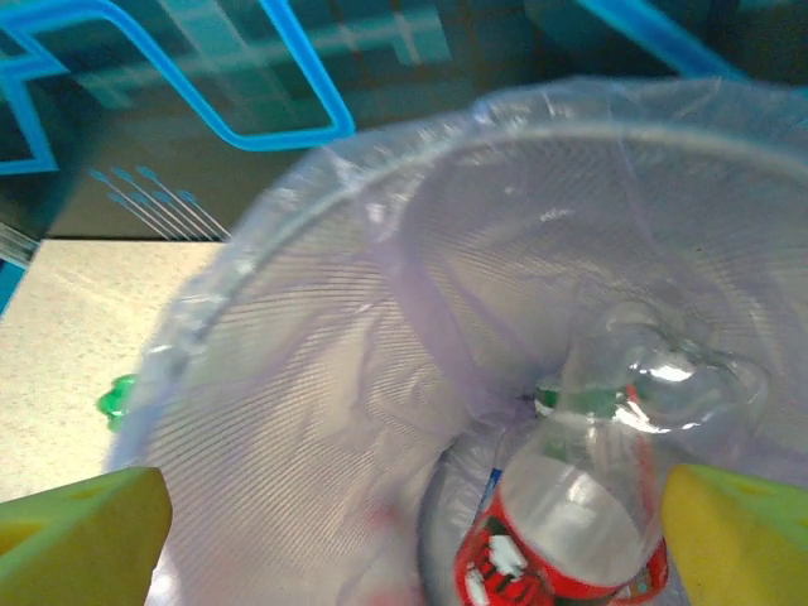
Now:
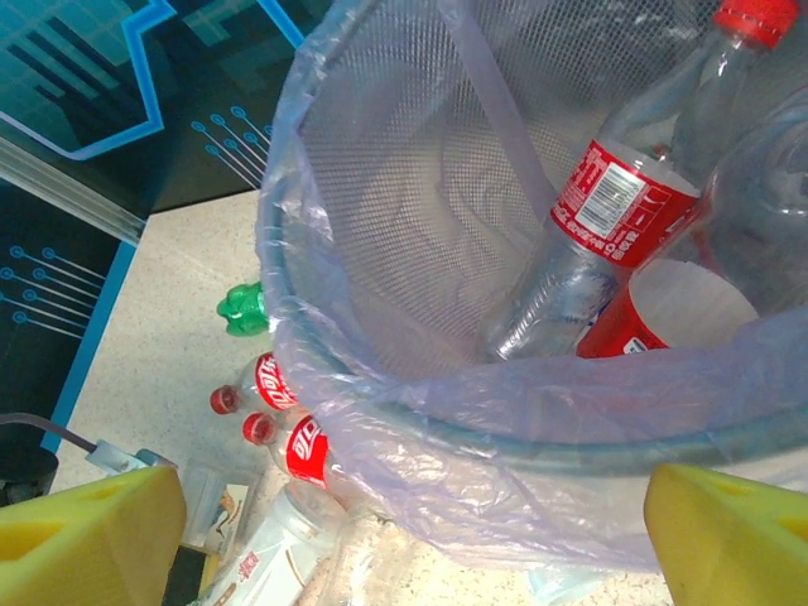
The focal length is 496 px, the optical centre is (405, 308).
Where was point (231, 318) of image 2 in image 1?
[111, 414]
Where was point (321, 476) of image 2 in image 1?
out of view
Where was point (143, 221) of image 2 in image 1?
[35, 242]
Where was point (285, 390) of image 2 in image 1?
hidden
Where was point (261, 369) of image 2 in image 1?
hidden
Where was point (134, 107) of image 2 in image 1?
[16, 145]
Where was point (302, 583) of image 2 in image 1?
out of view
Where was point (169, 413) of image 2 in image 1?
hidden
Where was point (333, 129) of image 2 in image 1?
[198, 422]
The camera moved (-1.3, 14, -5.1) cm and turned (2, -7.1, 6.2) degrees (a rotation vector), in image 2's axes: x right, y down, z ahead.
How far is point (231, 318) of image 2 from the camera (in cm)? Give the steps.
Same point in image 1: (111, 414)
Lens distortion: small
Without the rotation = (111, 414) rotated by (-2, 7.1, -6.2) degrees = (200, 452)
Shift in y = 452 - 318 = 134 px
Pixels from centre = 452 - 308 = 144 px
Depth = (focal length * move down - pixels from centre * move ahead) / shift = (496 * 14 - 144 * (-5.1)) / 134 = (6944 - (-734.4)) / 134 = 7678.4 / 134 = 57.3 cm
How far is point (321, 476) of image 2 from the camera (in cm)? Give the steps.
Same point in image 1: out of view, so can't triangulate
Estimated depth ≈ 41.2 cm
